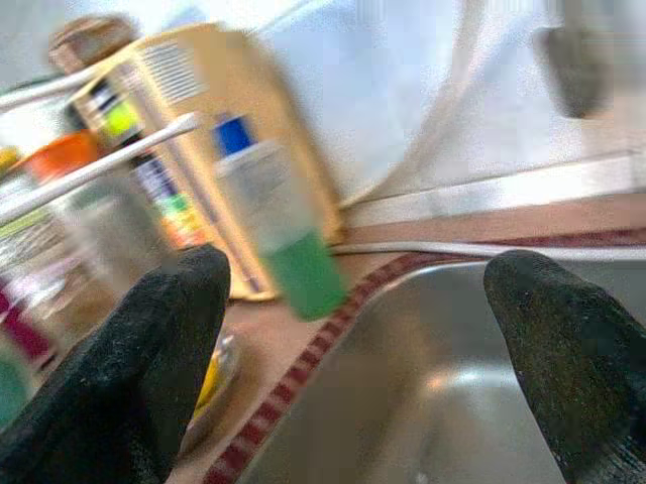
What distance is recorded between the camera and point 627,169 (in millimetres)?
338

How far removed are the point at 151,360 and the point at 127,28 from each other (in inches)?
20.64

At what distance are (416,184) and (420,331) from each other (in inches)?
6.34

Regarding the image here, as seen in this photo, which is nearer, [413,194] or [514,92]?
[514,92]

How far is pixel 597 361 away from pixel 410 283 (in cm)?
34.3

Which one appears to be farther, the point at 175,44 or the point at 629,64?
the point at 175,44

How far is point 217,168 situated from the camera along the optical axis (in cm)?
34.7

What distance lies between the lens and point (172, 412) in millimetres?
70

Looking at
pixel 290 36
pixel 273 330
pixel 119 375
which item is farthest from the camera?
pixel 290 36

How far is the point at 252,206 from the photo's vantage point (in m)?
0.341

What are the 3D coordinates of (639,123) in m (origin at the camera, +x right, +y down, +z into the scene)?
(0.250, -0.090, 0.317)

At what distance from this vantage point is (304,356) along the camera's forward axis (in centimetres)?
34.9

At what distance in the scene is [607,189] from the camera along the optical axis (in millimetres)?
353

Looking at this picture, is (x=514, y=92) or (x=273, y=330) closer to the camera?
(x=514, y=92)

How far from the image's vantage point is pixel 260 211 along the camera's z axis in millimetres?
342

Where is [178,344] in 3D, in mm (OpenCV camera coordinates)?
(-25, 18, 71)

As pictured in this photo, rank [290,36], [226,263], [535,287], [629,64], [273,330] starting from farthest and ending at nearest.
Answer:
[290,36]
[273,330]
[629,64]
[226,263]
[535,287]

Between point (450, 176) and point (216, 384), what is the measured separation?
30.4cm

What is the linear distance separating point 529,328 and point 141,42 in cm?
35.8

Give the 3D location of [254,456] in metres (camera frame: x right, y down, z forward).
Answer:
(-0.047, 0.154, 0.286)

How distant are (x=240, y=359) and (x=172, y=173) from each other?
0.184 metres

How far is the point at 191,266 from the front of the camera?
86mm

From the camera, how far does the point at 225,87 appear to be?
0.380 m
